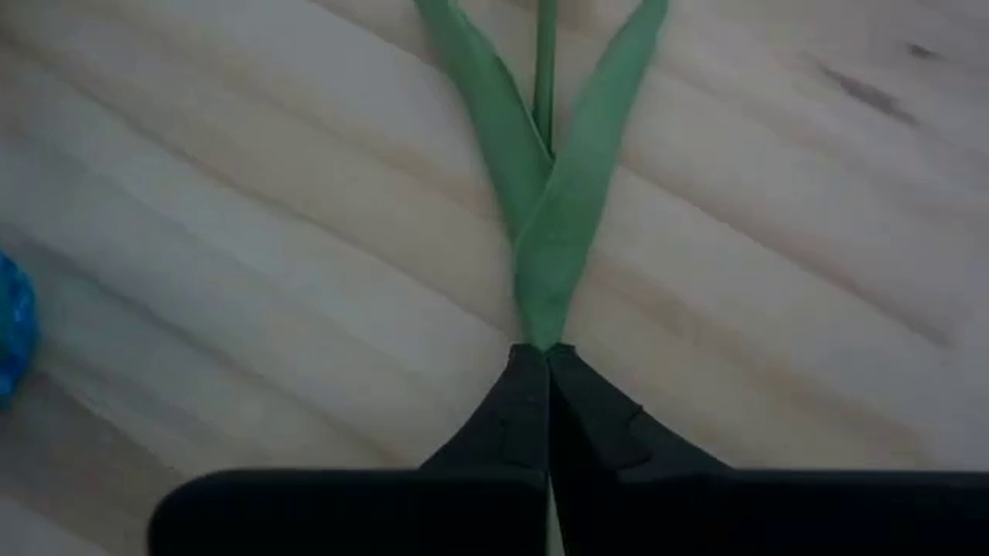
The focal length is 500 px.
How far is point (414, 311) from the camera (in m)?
0.115
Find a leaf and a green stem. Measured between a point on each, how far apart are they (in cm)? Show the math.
Leaf: at (553, 241), depth ≈ 11.3 cm
Green stem: at (547, 59), depth ≈ 12.5 cm
Difference in the image plane ≈ 4.7 cm
Depth difference = 12.5 − 11.3 = 1.2 cm
Straight-line distance = √(difference in the image plane² + depth difference²) = √(4.7² + 1.2²) = 4.9 cm
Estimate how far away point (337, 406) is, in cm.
11.0
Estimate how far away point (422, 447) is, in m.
0.108
